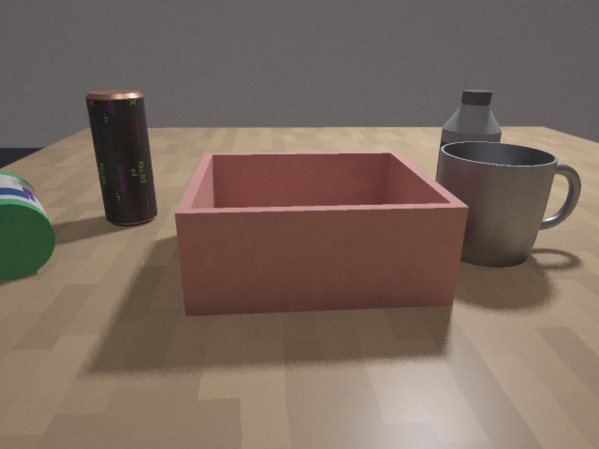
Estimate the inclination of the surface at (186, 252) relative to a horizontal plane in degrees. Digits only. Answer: 90
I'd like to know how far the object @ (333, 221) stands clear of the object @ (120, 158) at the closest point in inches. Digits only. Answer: 2.5
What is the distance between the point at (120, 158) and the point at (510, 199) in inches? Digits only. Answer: 14.1
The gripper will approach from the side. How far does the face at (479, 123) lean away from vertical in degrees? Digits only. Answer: 35
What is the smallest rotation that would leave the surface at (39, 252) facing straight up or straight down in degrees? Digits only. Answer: 90
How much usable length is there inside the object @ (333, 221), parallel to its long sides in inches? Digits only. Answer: 7.0
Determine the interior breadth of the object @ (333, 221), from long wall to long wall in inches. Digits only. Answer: 6.0
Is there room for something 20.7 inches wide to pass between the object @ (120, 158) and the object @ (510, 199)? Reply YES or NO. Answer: NO
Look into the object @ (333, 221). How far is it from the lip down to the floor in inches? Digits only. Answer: 2.7
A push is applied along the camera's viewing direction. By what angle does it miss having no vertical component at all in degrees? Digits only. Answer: 22
